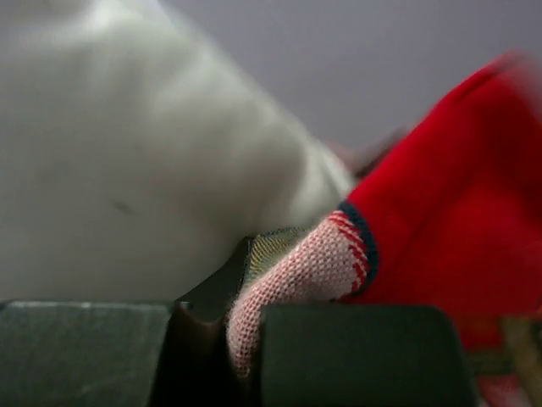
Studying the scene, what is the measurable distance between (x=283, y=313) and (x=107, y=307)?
0.018 m

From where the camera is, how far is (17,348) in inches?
1.21

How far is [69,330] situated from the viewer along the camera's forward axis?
0.104ft

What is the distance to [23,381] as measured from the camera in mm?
29

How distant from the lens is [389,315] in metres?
0.033

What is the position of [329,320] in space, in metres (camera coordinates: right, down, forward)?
(0.006, 0.011, 0.033)

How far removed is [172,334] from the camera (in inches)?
1.40

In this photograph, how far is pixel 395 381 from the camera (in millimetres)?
29

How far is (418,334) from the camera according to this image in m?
0.032

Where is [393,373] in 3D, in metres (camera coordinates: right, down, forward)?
(0.011, 0.015, 0.030)

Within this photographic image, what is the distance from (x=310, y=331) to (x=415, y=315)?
1.1 centimetres

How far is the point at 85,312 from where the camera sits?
33 millimetres

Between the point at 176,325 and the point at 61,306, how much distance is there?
0.012 metres
